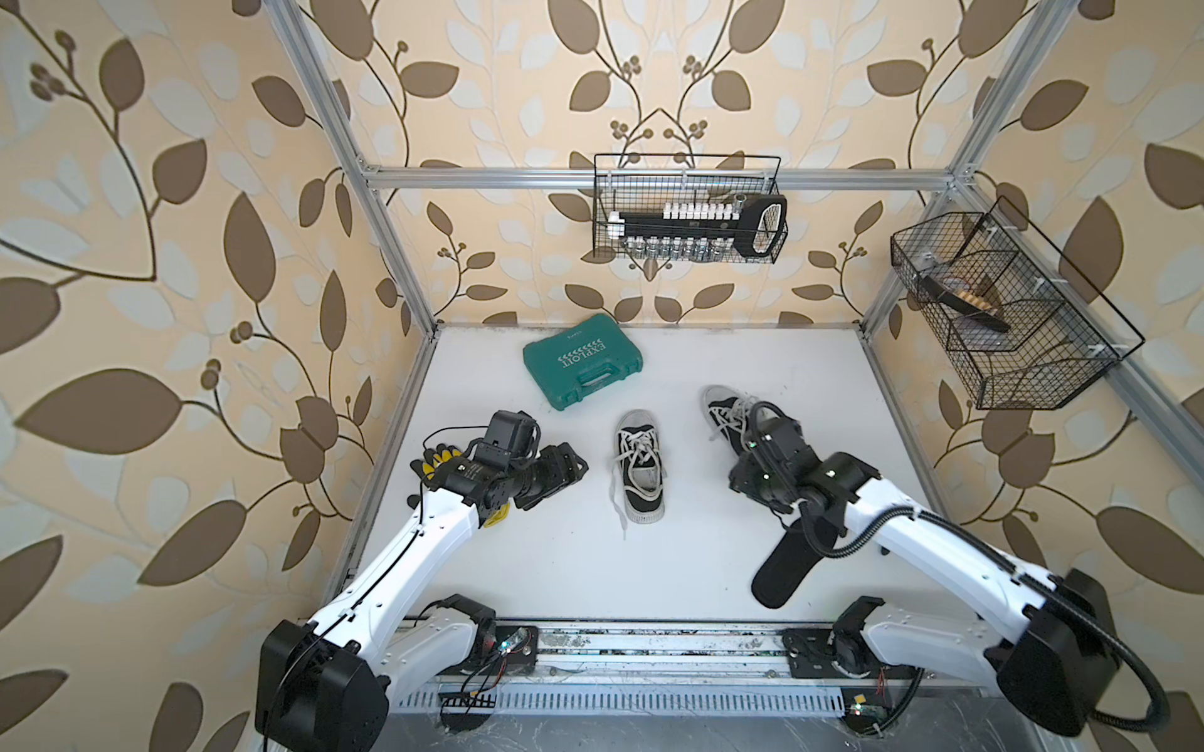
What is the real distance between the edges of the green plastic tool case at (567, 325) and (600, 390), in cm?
19.3
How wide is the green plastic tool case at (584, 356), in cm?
24.6
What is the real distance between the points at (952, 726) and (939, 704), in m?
0.029
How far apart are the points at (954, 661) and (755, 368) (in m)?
0.705
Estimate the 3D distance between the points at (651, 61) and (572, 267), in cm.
46.4
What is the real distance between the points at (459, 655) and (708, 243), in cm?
78.7
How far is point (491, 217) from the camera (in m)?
1.014
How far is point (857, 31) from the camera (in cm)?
75.7
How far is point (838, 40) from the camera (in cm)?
76.7
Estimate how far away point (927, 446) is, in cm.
104.7
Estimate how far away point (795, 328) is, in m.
1.233
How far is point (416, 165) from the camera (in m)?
0.935
